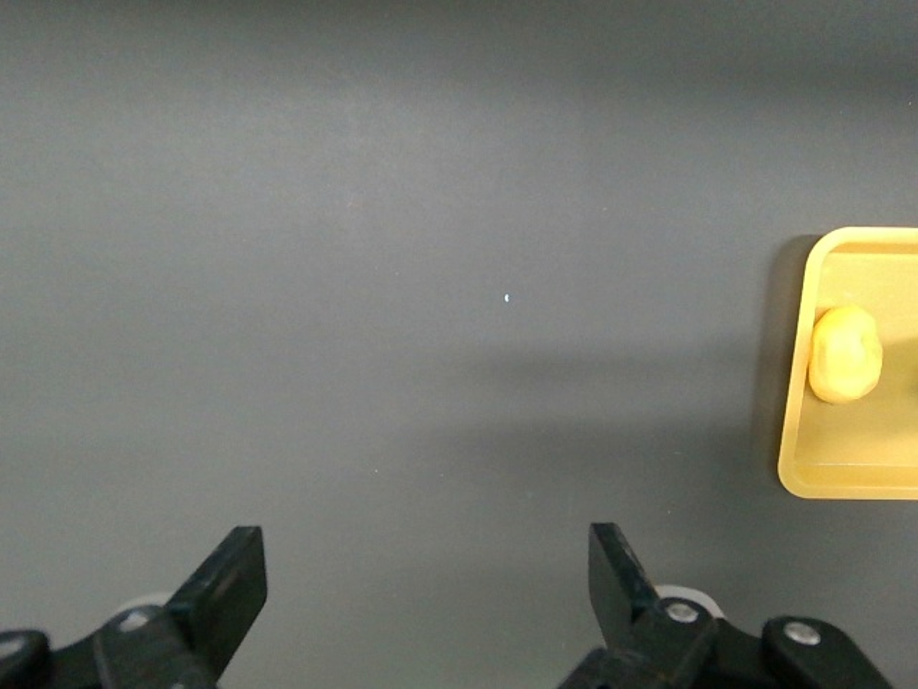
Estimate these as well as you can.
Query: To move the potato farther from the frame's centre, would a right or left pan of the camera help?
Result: Left.
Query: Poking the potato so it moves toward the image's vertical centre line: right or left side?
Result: Right.
